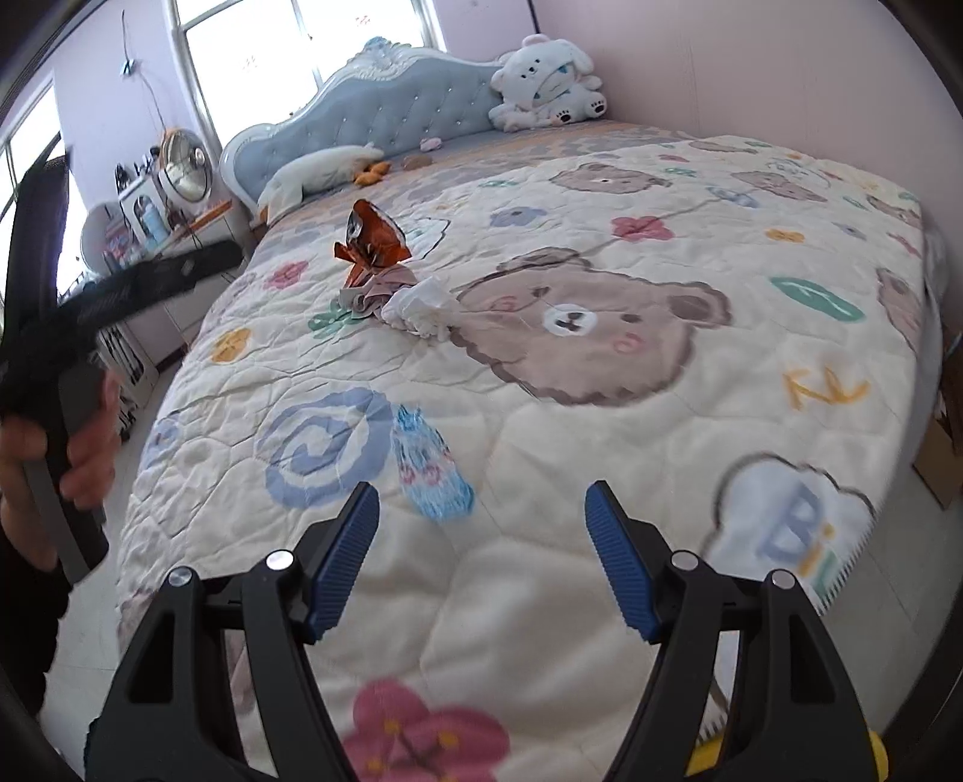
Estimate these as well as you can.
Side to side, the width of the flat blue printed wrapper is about 32 mm.
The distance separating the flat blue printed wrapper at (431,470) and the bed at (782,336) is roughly 273 mm.
